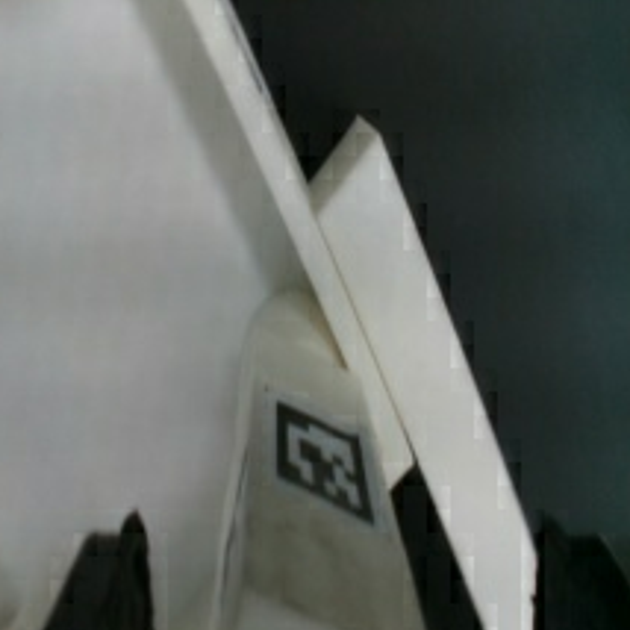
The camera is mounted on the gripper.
Operator: Could you estimate how far the spot at (225, 384) is from the camera in centimetres?
Robot: About 15.4 cm.
Operator: Taking depth into account, what's the distance between the spot at (78, 284) and the spot at (210, 78) in centimetres?
Robot: About 5.5 cm.
Operator: Tell me which of the spot at (501, 528) and the spot at (204, 551) is more distant from the lens.
Robot: The spot at (204, 551).
Operator: Which one is deeper in the image, the spot at (86, 472) or the spot at (304, 451)?
Robot: The spot at (86, 472).
Operator: How far is the spot at (204, 551) away from the spot at (304, 451) in centimetres?
Robot: About 8.6 cm.
